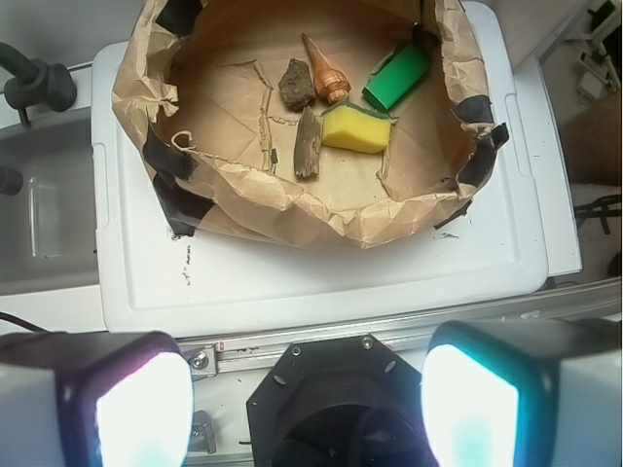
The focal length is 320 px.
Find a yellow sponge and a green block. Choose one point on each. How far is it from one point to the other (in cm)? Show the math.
Yellow sponge: at (355, 129), depth ≈ 27.2 cm
Green block: at (398, 77), depth ≈ 28.2 cm
Offset across the image ≈ 6.7 cm
Depth offset = 28.2 - 27.2 = 1.0 cm
Straight-line distance = sqrt(offset across the image^2 + depth offset^2) = sqrt(6.7^2 + 1.0^2) = 6.8 cm
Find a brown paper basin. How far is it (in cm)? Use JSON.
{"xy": [131, 92], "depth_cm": 20.2}
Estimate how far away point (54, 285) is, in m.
0.289
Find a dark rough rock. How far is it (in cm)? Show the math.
Location: (297, 85)
Opposite edges: (289, 61), (301, 109)
Size in the image = sqrt((301 - 289)^2 + (109 - 61)^2) = 49 px
True size ≈ 4.5 cm
Depth = focal length * true size / size in the image = 320 * 4.5 / 49 = 29.4 cm
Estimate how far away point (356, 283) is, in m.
0.281
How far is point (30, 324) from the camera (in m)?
0.281
